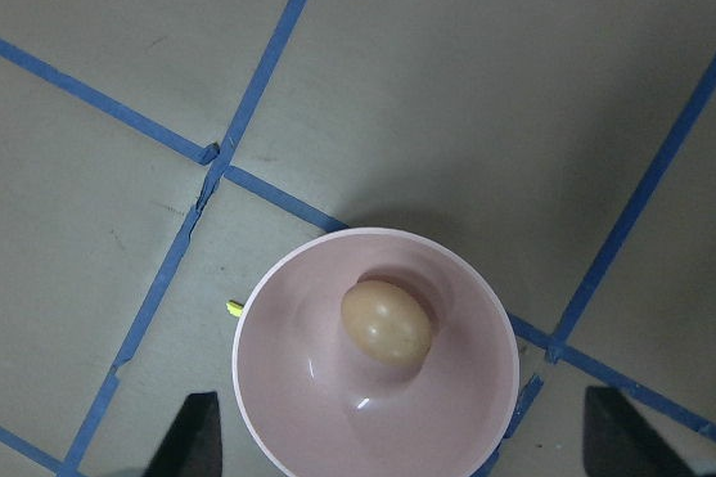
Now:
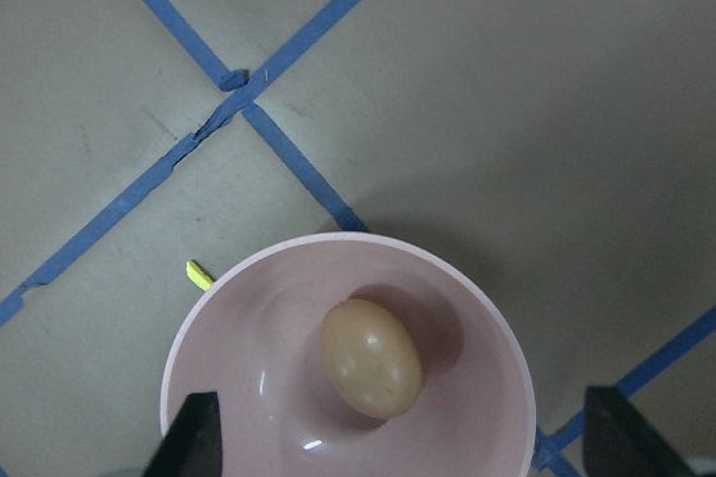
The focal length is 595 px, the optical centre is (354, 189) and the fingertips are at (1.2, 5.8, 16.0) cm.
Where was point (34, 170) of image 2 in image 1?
[89, 277]
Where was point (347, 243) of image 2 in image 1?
[334, 241]
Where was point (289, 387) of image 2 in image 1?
[337, 368]
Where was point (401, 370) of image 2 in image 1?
[410, 323]
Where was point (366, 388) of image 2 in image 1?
[390, 346]
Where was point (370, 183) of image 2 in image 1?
[339, 191]
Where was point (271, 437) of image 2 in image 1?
[337, 410]
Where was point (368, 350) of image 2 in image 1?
[380, 316]
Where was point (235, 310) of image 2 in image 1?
[271, 324]
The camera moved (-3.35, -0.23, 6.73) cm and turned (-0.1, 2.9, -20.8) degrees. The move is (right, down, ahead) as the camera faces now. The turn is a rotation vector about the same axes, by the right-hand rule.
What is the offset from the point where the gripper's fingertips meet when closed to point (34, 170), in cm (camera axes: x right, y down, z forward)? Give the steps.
Match in image 1: (89, 277)
Lens distortion: small
Corrected for the turn = (89, 277) rotated by (0.1, -2.9, 20.8) degrees = (38, 170)
Shift in x = 38 - 34 = 4 px, too small to triangulate
Depth by eye ~ 28.9 cm
Right of the camera = (x - centre x) * depth / focal length = (34 - 354) * 28.9 / 595 = -15.5 cm
Down from the camera = (y - centre y) * depth / focal length = (170 - 189) * 28.9 / 595 = -0.9 cm
From the fingertips = (right, down, depth) - fingertips = (-15.5, -0.9, 28.9) - (1.2, 5.8, 16.0) = (-16.7, -6.7, 12.9) cm
Between the fingers? no
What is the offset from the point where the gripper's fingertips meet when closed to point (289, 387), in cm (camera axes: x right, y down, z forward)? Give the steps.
Match in image 1: (337, 368)
Lens distortion: small
Corrected for the turn = (337, 368) rotated by (0.1, -2.9, 20.8) degrees = (245, 345)
Shift in x = 245 - 289 = -44 px
Pixels from centre = 245 - 354 = -109 px
Depth = (focal length * move right - pixels from centre * move ahead) / shift = (595 * (-3.35) - (-109) * 6.73) / (-44) = (-1993.25 - (-733.57)) / (-44) = -1259.68 / (-44) = 28.6 cm
Right of the camera = (x - centre x) * depth / focal length = (289 - 354) * 28.6 / 595 = -3.1 cm
Down from the camera = (y - centre y) * depth / focal length = (387 - 189) * 28.6 / 595 = 9.5 cm
From the fingertips = (right, down, depth) - fingertips = (-3.1, 9.5, 28.6) - (1.2, 5.8, 16.0) = (-4.3, 3.7, 12.6) cm
Between the fingers? no
